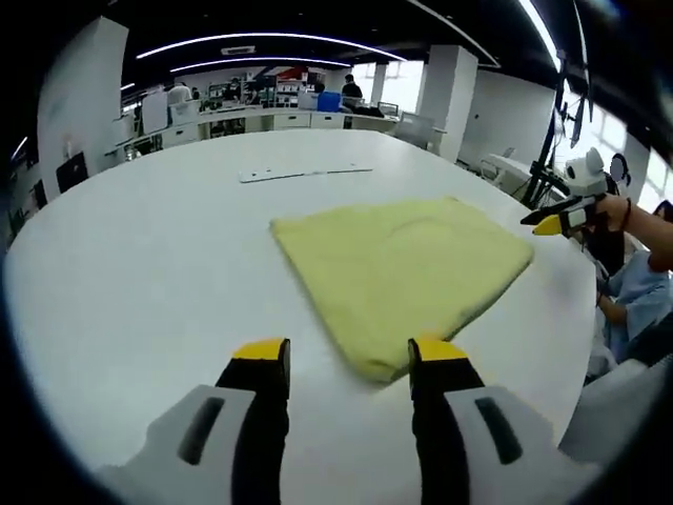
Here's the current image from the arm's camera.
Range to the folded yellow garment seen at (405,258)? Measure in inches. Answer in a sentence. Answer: The folded yellow garment seen at (405,258) is at a depth of 10 in.
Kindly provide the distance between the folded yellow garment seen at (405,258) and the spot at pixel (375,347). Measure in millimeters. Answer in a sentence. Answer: The distance from the folded yellow garment seen at (405,258) to the spot at pixel (375,347) is 118 mm.
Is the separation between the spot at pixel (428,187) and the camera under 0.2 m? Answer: Nope.
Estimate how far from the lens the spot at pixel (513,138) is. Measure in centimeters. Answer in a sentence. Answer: Seen from the camera, the spot at pixel (513,138) lies at a depth of 310 cm.
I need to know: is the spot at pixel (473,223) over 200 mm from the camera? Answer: Yep.
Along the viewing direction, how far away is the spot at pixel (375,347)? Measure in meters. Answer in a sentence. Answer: Looking through the camera, the spot at pixel (375,347) is about 0.15 m away.
